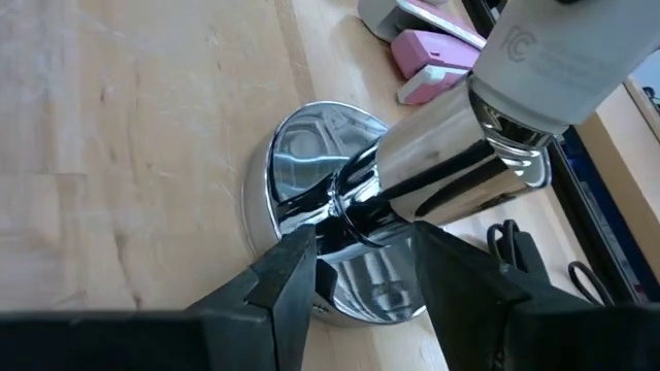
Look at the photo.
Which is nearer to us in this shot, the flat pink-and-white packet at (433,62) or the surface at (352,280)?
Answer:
Should be the surface at (352,280).
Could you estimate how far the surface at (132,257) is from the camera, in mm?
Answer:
103 mm, roughly.
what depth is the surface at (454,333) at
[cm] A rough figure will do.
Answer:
About 8 cm from the camera.
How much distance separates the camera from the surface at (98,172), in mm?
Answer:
Roughly 108 mm.
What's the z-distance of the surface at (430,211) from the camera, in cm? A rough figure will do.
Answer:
About 10 cm from the camera.
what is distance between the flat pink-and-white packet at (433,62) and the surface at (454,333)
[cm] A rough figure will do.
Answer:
About 18 cm.
